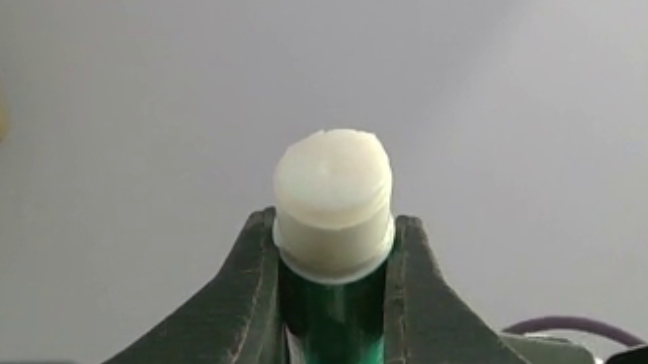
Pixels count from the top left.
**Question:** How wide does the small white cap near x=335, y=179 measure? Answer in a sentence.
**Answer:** The small white cap near x=335, y=179 has a width of 0.017 metres.

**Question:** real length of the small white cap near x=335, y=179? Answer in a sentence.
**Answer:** The overall length of the small white cap near x=335, y=179 works out to 0.024 metres.

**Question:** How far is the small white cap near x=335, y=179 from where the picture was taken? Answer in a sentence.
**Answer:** The distance from the camera to the small white cap near x=335, y=179 is 0.114 metres.

